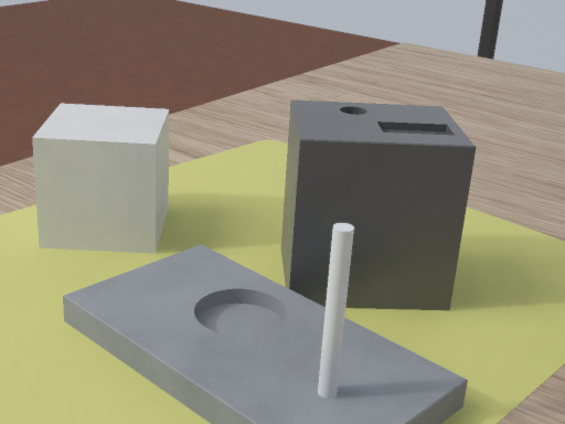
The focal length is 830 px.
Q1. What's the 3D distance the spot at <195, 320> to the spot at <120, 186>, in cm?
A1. 9.0 cm

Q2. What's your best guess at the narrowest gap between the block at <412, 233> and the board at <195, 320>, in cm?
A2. 0.4 cm

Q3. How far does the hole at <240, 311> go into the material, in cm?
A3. 0.7 cm

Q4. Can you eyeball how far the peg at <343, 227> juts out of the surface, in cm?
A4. 6.0 cm

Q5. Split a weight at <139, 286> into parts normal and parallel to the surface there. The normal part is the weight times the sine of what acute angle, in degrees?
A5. 90 degrees

